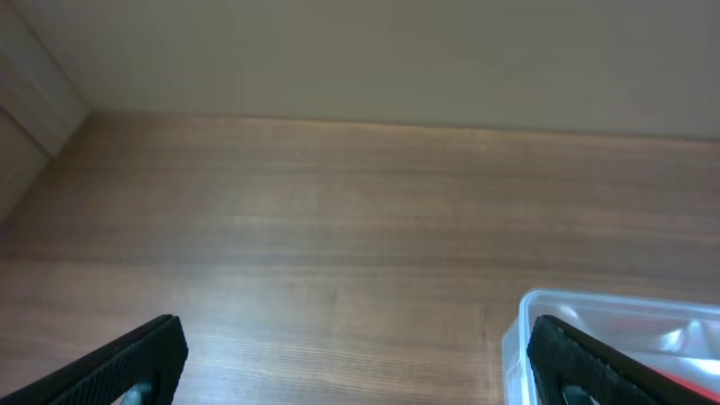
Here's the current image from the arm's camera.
Is the container located at (664, 332) left or right of the gripper, and by how much? (Unit: centimeters)
Maybe 31.7 cm right.
How far is the container located at (664, 332) in front of your fingers, counting only the direction they point? (Unit: centimeters)
20.9 cm.
Does the hand have to go higher or lower in its camera image to point at the container located at (664, 332)?
Shift down.
